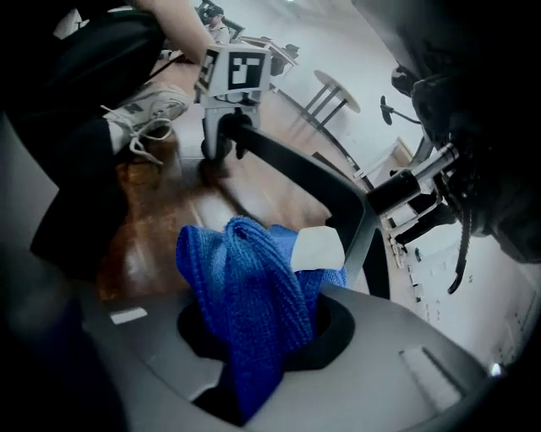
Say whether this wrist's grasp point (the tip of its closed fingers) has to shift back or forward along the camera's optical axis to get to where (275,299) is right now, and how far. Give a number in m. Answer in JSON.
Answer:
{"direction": "back", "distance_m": 0.042}

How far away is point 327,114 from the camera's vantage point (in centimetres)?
185.6

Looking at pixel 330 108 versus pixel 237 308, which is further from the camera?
pixel 330 108

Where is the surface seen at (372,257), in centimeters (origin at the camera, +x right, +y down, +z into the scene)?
(18.7, 8.1, 18.8)

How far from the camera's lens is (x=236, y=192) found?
25.9 cm

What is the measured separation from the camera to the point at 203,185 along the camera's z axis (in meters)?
0.223

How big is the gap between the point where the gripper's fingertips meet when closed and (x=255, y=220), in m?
0.150

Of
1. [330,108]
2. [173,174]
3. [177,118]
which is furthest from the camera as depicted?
[330,108]

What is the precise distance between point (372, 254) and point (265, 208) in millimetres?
231

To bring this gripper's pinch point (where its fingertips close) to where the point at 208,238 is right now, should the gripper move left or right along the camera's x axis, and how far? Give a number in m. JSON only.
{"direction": "left", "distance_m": 0.033}

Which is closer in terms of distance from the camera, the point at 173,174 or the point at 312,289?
the point at 312,289

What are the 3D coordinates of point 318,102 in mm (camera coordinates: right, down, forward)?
(876, -2000, 1782)

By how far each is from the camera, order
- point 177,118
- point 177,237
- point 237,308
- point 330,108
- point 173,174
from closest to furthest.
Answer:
point 237,308, point 177,237, point 173,174, point 177,118, point 330,108

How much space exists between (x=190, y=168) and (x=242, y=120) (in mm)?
137

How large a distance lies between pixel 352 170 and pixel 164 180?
2.277 metres

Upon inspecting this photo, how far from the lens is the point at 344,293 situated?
0.222ft

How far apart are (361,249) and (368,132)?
2.680 metres

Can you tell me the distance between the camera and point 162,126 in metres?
0.219

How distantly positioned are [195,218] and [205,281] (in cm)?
15.0

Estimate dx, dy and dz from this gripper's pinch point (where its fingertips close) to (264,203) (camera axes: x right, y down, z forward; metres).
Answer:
(-0.005, -0.075, 0.180)

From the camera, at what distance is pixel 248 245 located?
0.251 ft

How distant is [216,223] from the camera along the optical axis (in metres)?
0.204

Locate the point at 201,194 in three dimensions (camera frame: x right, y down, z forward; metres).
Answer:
(-0.122, -0.034, 0.212)

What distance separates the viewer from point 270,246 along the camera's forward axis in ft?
0.245

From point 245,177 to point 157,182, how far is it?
186mm

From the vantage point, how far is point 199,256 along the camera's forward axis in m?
0.068

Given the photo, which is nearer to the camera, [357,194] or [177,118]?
[357,194]
